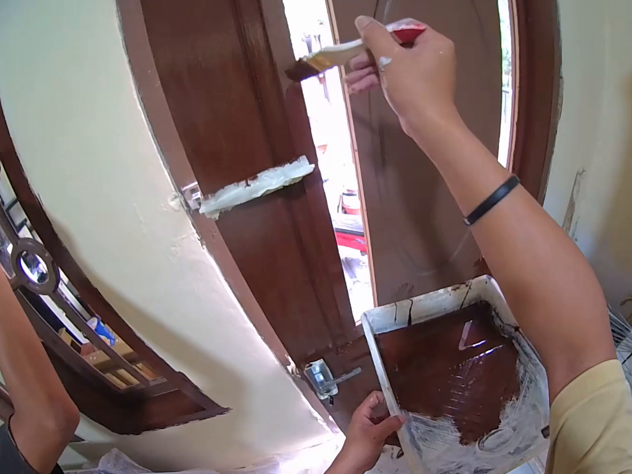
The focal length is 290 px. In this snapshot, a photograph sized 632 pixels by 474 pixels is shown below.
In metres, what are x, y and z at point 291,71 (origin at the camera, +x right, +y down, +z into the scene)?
(-0.031, -0.185, 0.288)

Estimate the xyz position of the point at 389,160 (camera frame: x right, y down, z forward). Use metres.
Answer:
(0.117, -0.125, 0.450)

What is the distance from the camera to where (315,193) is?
16.64 inches

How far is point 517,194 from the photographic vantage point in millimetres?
178

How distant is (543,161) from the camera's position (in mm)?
588

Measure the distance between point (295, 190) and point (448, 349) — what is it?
42.5 cm

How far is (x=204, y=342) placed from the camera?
566 millimetres

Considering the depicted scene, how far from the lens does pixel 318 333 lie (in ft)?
1.946

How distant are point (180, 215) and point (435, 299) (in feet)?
1.538

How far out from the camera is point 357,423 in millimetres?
352

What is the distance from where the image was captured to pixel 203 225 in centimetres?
43.9

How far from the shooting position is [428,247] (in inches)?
23.56

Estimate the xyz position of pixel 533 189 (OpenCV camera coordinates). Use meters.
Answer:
(0.588, -0.143, 0.629)

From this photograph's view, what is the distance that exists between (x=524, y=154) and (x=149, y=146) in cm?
75.9

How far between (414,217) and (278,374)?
0.524m

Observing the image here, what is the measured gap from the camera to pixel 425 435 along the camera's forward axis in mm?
335
